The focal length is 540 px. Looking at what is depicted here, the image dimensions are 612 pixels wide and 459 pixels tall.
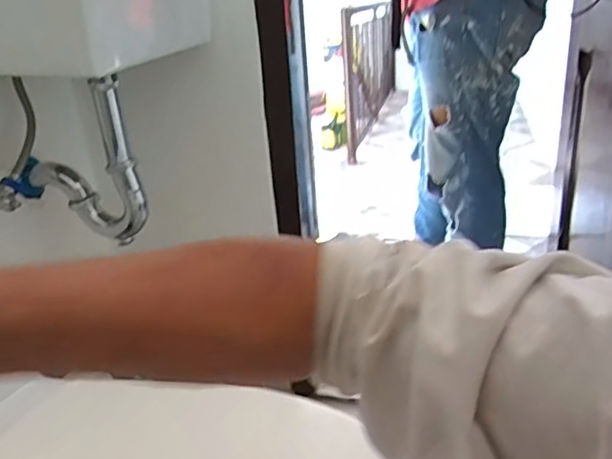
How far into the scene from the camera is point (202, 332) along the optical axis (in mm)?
229

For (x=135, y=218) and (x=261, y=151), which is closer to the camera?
(x=135, y=218)

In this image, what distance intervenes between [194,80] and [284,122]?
15.9cm

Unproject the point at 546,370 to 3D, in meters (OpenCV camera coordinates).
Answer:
(0.079, 0.047, 0.180)

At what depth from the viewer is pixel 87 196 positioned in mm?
822

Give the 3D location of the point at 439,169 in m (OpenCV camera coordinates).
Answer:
(0.258, -0.116, 1.054)

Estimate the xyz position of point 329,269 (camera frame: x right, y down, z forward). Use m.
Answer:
(0.011, 0.019, 0.263)

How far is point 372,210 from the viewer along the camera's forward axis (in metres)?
1.99

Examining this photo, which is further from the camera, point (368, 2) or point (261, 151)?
point (368, 2)

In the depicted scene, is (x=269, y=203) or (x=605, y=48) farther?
(x=605, y=48)

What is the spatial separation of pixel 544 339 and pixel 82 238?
0.82 m

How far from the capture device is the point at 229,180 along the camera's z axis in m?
0.92

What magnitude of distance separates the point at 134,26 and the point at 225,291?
28.65 inches

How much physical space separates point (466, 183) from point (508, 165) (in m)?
1.31

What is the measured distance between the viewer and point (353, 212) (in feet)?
6.51

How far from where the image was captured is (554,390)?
17.8 cm

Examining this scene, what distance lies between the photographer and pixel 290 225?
93.8cm

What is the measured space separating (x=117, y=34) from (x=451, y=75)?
55.8 centimetres

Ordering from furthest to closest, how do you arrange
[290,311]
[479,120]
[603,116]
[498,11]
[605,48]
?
[603,116] > [605,48] > [479,120] > [498,11] > [290,311]

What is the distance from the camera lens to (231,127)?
89.0cm

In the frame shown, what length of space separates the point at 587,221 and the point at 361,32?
1619 mm

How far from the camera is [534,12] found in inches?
35.02

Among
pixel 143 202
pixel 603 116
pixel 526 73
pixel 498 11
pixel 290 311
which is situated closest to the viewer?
pixel 290 311
